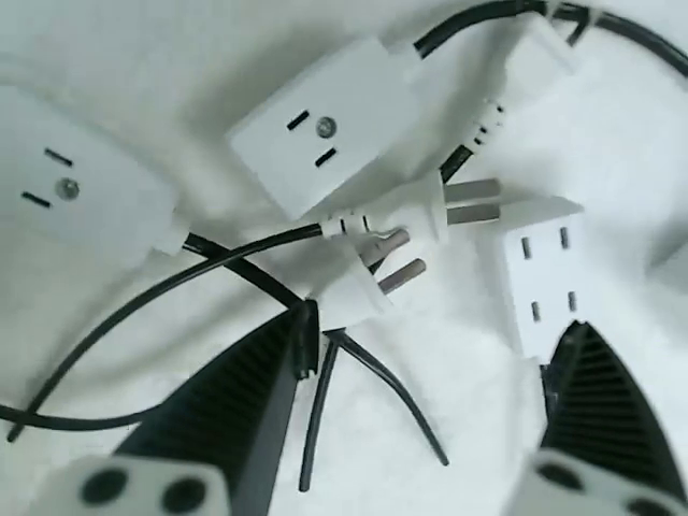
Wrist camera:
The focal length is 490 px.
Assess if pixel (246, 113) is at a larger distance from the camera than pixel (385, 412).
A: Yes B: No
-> B
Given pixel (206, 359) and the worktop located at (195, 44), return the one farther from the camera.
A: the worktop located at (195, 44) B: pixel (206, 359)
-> B
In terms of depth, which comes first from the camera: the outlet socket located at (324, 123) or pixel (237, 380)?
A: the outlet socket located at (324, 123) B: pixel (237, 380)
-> B
